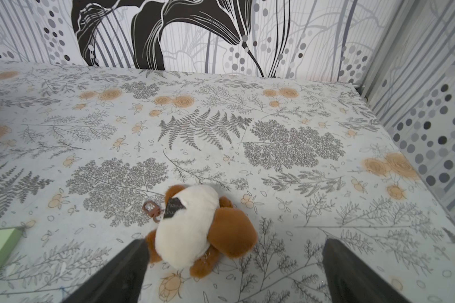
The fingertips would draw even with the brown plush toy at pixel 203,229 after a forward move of 0.054 m.
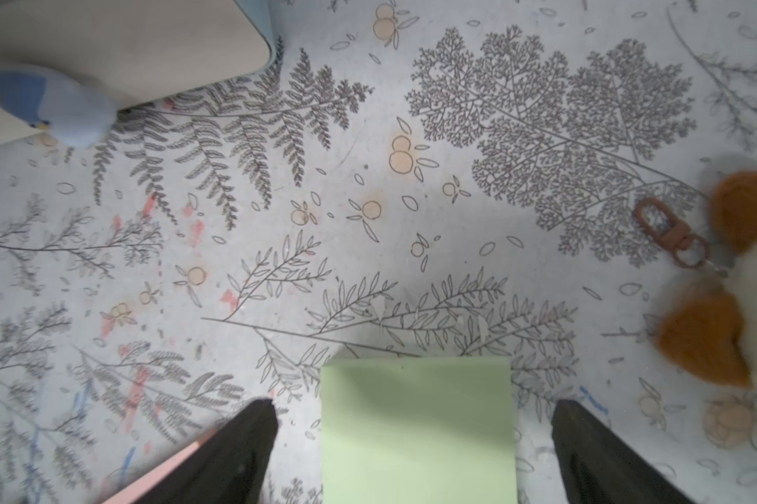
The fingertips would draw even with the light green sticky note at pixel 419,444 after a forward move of 0.006 m.
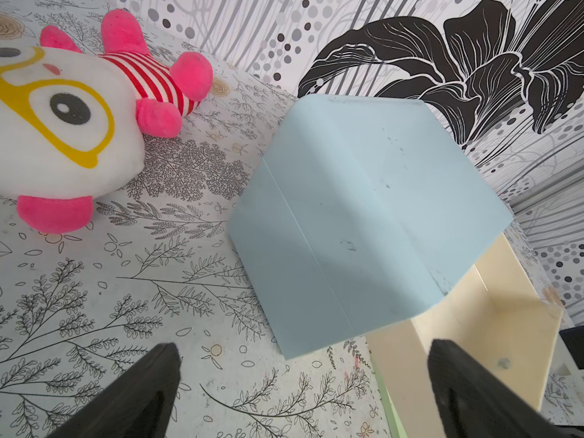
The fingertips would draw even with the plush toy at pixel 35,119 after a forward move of 0.110 m.
